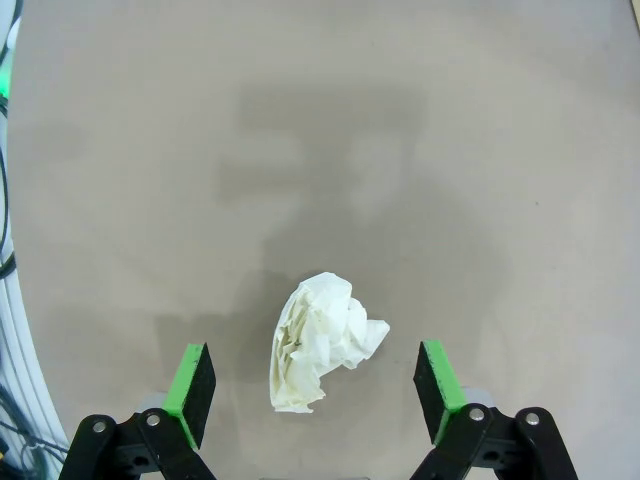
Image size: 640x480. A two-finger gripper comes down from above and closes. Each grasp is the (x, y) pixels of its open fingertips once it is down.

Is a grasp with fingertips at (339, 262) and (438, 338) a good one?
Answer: No

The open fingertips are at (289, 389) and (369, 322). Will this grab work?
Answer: No

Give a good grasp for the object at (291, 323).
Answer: [[255, 292], [359, 380]]

